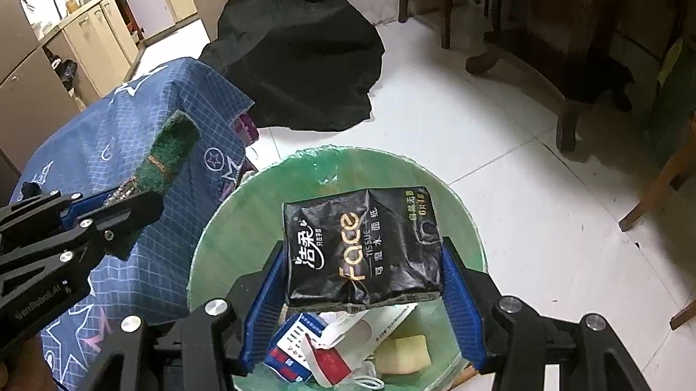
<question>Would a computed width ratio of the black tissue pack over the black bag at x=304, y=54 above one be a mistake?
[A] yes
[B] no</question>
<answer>A</answer>
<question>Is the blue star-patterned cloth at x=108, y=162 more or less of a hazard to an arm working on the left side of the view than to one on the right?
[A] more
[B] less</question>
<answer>A</answer>
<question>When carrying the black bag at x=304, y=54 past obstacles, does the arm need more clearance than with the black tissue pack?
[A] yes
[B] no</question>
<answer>A</answer>
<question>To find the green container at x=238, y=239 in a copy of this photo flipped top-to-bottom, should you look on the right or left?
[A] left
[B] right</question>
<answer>A</answer>
